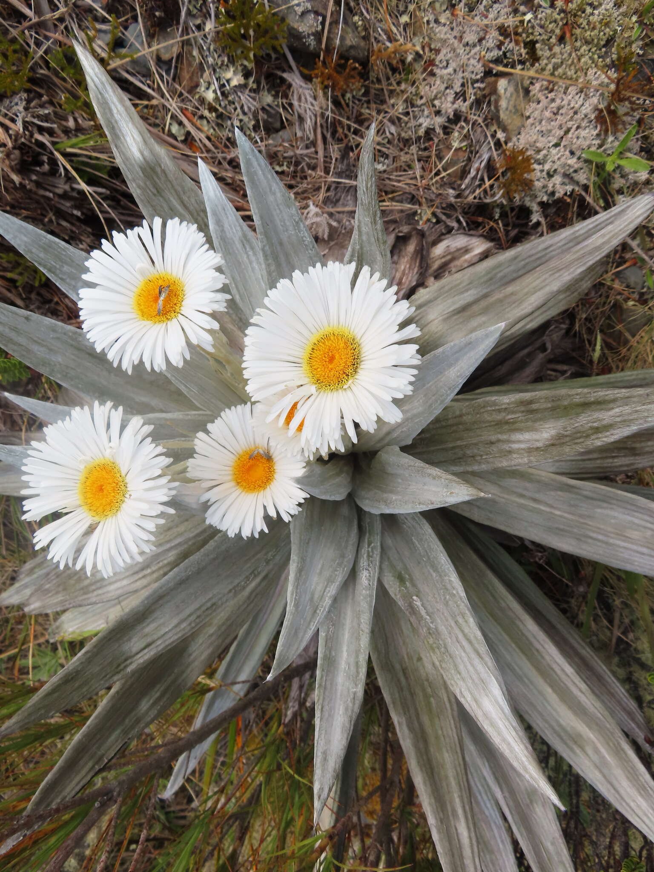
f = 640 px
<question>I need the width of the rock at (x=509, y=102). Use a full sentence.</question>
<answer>The width of the rock at (x=509, y=102) is 1.0 in.</answer>
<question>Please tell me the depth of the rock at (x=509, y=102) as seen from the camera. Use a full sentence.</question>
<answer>The image puts the rock at (x=509, y=102) at a depth of 17.5 in.</answer>
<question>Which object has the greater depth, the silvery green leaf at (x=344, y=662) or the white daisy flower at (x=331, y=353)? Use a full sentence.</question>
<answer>Comparing how far the silvery green leaf at (x=344, y=662) and the white daisy flower at (x=331, y=353) are from the camera, the farther is the silvery green leaf.</answer>
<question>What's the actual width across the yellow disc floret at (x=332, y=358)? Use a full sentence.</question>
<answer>The estimated width of the yellow disc floret at (x=332, y=358) is 0.9 in.</answer>
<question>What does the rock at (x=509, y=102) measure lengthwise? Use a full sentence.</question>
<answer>In real life, the rock at (x=509, y=102) is about 1.7 in long.</answer>
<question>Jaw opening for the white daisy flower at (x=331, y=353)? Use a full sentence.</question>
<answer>The span of the white daisy flower at (x=331, y=353) from edge to edge is 3.0 in.</answer>
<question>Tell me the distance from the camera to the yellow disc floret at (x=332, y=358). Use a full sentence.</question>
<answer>Looking through the camera, the yellow disc floret at (x=332, y=358) is about 9.9 in away.</answer>
